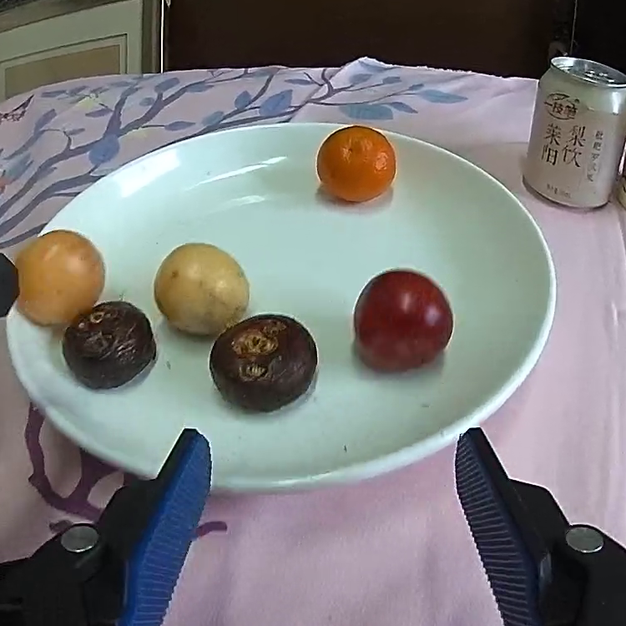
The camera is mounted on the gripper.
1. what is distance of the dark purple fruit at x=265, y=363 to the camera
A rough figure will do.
The depth is 18 centimetres.
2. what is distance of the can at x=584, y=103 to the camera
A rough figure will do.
The depth is 26 centimetres.
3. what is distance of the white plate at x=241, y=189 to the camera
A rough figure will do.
The depth is 31 centimetres.
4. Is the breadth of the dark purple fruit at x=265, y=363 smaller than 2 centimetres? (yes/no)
No
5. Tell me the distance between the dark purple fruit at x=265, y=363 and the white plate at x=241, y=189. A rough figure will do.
16 centimetres
